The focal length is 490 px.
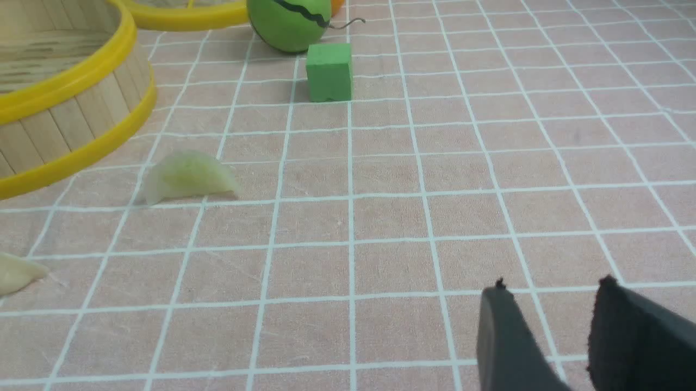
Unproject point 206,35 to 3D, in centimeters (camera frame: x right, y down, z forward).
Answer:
(-15.9, -17.8, 51.9)

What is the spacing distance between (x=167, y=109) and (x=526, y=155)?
290 millimetres

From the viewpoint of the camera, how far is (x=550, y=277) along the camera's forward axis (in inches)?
10.92

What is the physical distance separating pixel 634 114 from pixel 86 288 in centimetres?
40.2

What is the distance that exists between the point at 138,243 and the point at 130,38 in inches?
7.12

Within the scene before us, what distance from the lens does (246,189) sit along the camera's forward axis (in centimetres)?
33.9

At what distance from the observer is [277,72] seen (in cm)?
45.5

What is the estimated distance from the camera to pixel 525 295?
0.882 feet

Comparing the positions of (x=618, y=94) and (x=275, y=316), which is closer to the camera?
(x=275, y=316)

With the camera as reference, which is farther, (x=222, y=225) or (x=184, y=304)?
(x=222, y=225)

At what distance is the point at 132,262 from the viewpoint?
29.6 centimetres

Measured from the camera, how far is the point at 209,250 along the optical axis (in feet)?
0.983

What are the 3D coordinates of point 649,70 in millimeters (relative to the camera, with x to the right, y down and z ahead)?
(254, -117, 432)

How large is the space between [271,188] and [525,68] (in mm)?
260

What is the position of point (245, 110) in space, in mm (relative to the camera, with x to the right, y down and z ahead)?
(-94, -78, 411)

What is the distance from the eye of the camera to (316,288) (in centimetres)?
27.7

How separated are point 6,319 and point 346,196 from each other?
20.6 centimetres

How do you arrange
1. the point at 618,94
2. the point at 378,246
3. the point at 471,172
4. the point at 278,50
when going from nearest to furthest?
1. the point at 378,246
2. the point at 471,172
3. the point at 618,94
4. the point at 278,50

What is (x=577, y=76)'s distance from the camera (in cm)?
43.1

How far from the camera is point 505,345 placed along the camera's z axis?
8.8cm

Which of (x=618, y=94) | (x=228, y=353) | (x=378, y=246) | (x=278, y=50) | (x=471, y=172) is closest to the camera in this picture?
(x=228, y=353)

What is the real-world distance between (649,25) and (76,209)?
539mm

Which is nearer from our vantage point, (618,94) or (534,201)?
(534,201)
